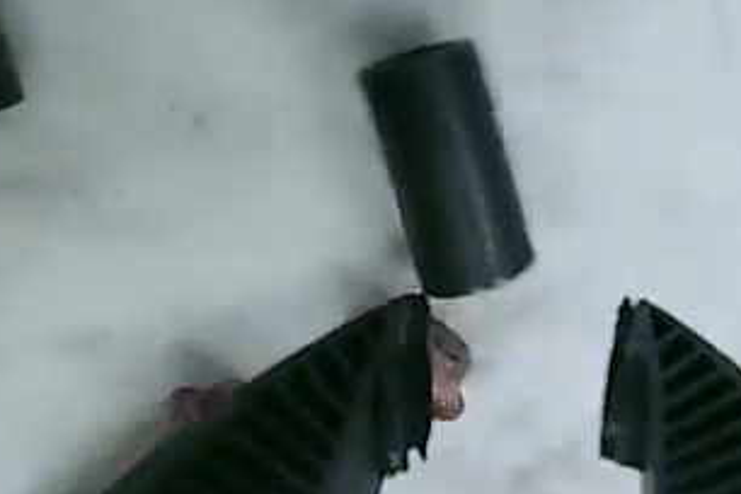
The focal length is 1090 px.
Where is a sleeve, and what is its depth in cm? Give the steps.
Location: (444, 168)
Edge pixels: (416, 49), (484, 289)
Span in the image = sqrt((484 - 416)**2 + (289 - 49)**2) = 249 px
Physical span ~ 3.5 cm
Depth = focal length * physical span / span in the image = 1090 * 3.5 / 249 = 15.3 cm
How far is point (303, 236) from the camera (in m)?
0.166
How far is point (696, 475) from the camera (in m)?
0.096
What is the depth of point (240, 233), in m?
0.164
